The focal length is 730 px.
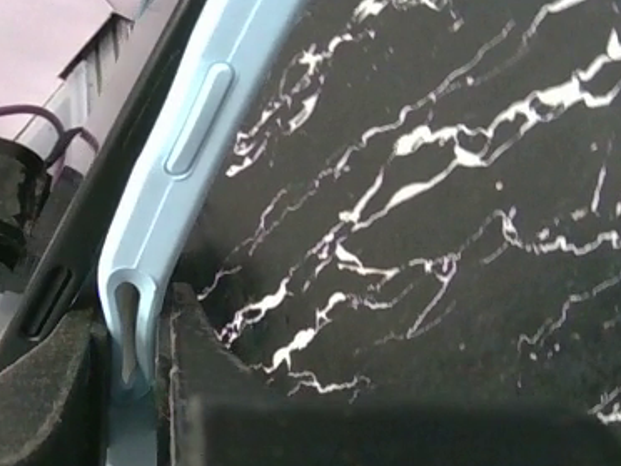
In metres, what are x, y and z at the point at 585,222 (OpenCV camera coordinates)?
(0.100, -0.004, 0.294)

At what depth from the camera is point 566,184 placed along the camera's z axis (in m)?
0.30

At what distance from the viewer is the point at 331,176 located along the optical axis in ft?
1.30

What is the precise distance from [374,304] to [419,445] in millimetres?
312

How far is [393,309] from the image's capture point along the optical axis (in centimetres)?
33.7

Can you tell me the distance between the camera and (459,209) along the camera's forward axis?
334mm

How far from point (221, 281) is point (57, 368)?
33.5cm

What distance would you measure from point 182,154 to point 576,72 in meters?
0.25

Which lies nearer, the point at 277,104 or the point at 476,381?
the point at 476,381

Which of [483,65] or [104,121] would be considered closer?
[483,65]

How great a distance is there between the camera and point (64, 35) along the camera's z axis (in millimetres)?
682

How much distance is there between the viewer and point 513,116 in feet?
1.10

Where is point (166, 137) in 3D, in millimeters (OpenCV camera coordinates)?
(-22, -14, 108)

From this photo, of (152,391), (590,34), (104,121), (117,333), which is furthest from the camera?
(104,121)

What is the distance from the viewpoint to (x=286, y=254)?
0.40 m

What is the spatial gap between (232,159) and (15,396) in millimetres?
390

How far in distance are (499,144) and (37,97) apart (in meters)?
0.55

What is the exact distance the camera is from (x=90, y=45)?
2.321 ft

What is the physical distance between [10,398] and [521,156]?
0.28 m

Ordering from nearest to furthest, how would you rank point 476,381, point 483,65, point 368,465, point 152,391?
point 368,465, point 152,391, point 476,381, point 483,65

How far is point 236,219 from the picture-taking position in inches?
17.28

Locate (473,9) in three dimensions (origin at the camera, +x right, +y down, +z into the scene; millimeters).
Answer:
(78, -110, 373)

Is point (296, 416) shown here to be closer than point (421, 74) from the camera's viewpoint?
Yes
